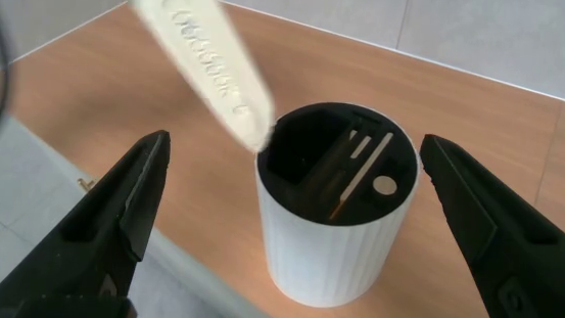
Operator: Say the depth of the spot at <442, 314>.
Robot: Maybe 0.395 m.
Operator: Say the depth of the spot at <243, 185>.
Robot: Maybe 0.537 m.
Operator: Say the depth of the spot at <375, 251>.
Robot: Maybe 0.308 m.
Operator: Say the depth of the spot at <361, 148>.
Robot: Maybe 0.315 m.
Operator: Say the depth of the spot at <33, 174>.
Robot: Maybe 0.969 m.
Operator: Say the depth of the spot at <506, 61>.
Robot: Maybe 0.602 m.
